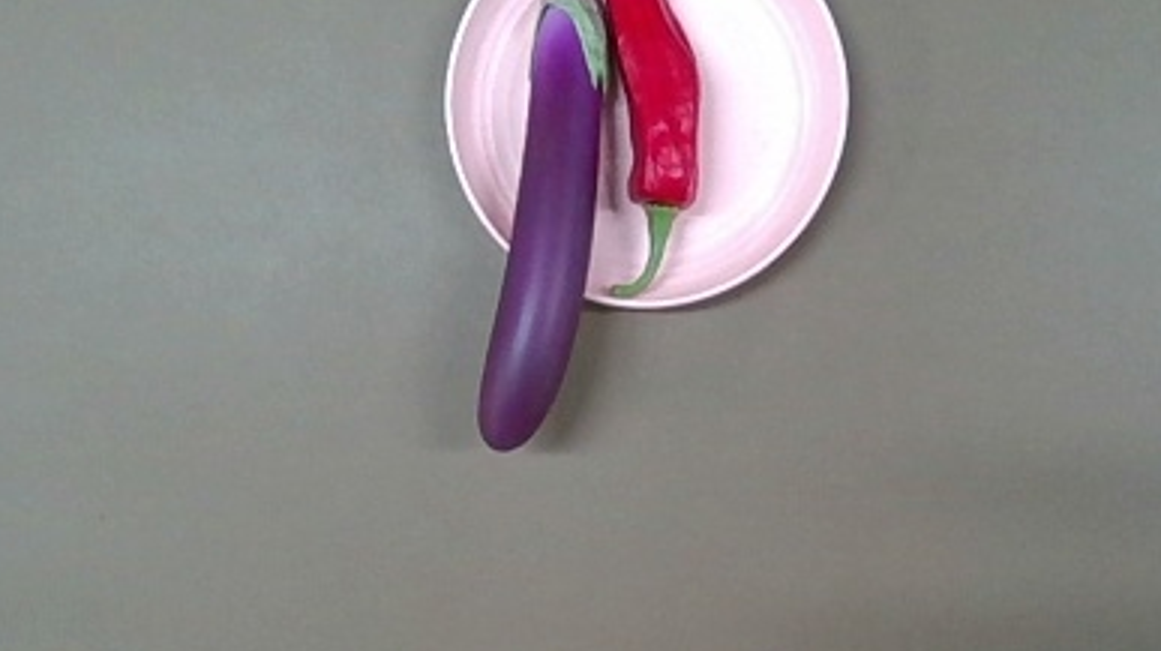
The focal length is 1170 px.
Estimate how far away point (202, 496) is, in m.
0.636
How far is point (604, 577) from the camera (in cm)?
62.9
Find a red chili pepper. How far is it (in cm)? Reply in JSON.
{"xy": [652, 46], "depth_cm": 55.6}
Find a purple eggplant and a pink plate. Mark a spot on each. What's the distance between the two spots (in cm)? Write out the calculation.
Purple eggplant: pixel (532, 340), depth ≈ 54.5 cm
Pink plate: pixel (751, 10), depth ≈ 57.9 cm
Gap in the image plane ≈ 19.9 cm
Depth gap = 57.9 - 54.5 = 3.4 cm
Total distance = √(gap in the image plane² + depth gap²) = √(19.9² + 3.4²) = 20.2 cm
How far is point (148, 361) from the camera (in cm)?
62.7
